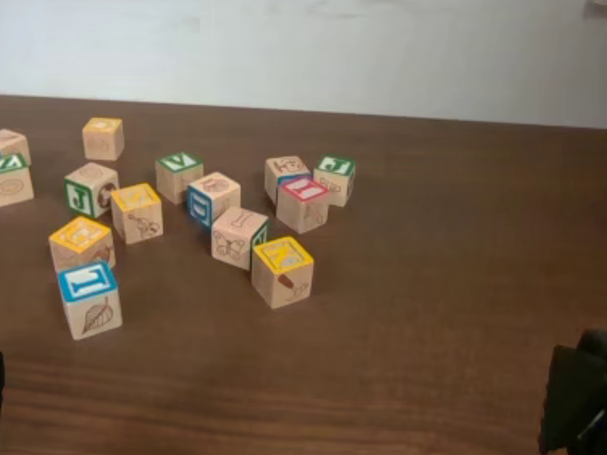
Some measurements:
Question: The green-faced cube located at x=336, y=170, left or right of the fingertips, and how much? A rough figure will do. Write numbers in words.
Answer: Right seventy-two millimetres

Question: What's the approach-axis offset to the green-faced cube located at x=336, y=170 from the fingertips? A rough figure will do. Write numbers in words.
Answer: Three hundred twenty-eight millimetres

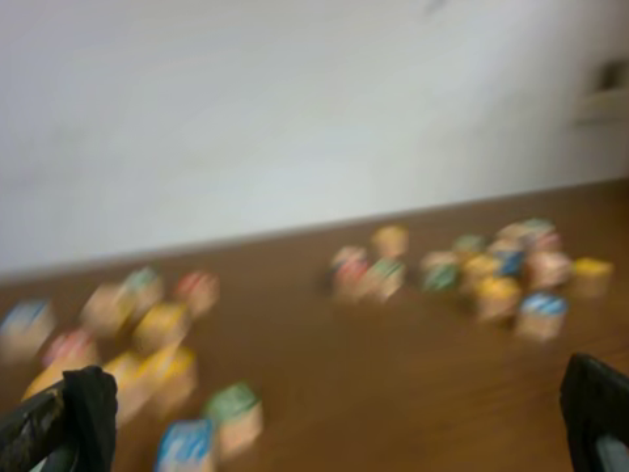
Question: The cube located at x=233, y=408, left or right of the fingertips, and how much? A rough figure will do. Write numbers in words.
Answer: Left sixty-five millimetres

Question: What's the approach-axis offset to the cube located at x=233, y=408 from the fingertips? A rough figure will do. Write numbers in words.
Answer: One hundred forty-nine millimetres

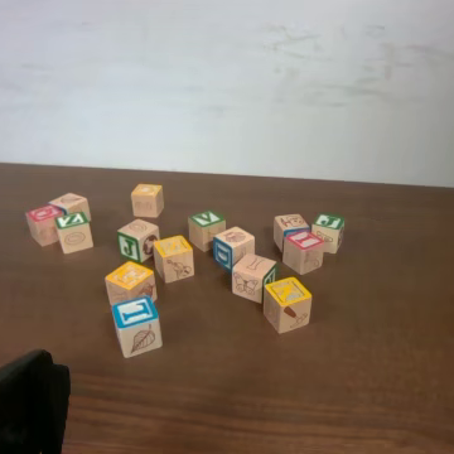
Question: The green-faced cube located at x=329, y=225, left or right of the fingertips, and how much? A rough figure will do. Write numbers in words.
Answer: Right seventy-two millimetres

Question: What's the approach-axis offset to the green-faced cube located at x=329, y=225 from the fingertips? A rough figure will do. Write numbers in words.
Answer: Three hundred twenty-eight millimetres

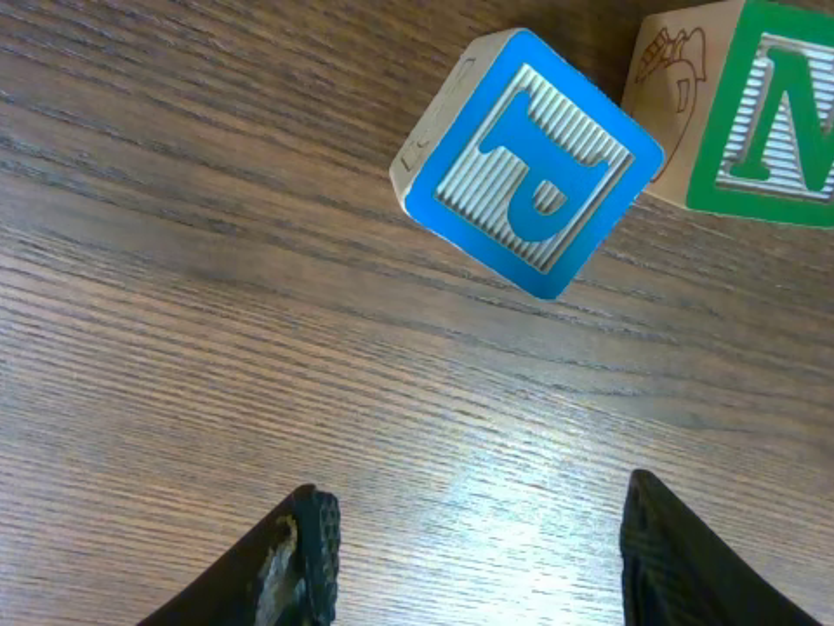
Question: The blue cube located at x=525, y=164, left or right of the fingertips, and how much? A rough figure will do. Write numbers in words.
Answer: Right eleven millimetres

Question: What's the approach-axis offset to the blue cube located at x=525, y=164 from the fingertips? A rough figure will do. Write numbers in words.
Answer: Twelve millimetres

